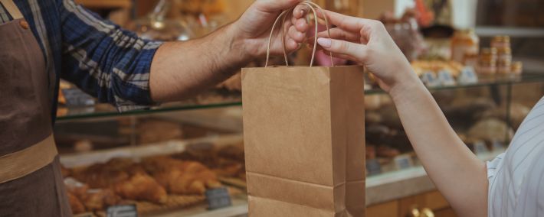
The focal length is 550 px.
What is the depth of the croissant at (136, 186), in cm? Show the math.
Edges: (113, 188), (167, 196)
Real size ≈ 18.3 cm
Apparent size = √((167 - 113)² + (196 - 188)²) = 55 px
Depth = focal length · real size / apparent size = 550 · 18.3 / 55 = 183.0 cm
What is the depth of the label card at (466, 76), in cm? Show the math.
Edges: (457, 78), (478, 78)
Real size ≈ 9.1 cm
Apparent size = 478 - 457 = 21 px
Depth = focal length · real size / apparent size = 550 · 9.1 / 21 = 238.3 cm
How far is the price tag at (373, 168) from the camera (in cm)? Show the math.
Edges: (373, 158), (373, 175)
Real size ≈ 6.5 cm
Apparent size = 175 - 158 = 17 px
Depth = focal length · real size / apparent size = 550 · 6.5 / 17 = 210.3 cm
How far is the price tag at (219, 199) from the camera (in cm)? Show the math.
Edges: (206, 200), (229, 194)
Real size ≈ 7.9 cm
Apparent size = √((229 - 206)² + (200 - 194)²) = 24 px
Depth = focal length · real size / apparent size = 550 · 7.9 / 24 = 181.0 cm
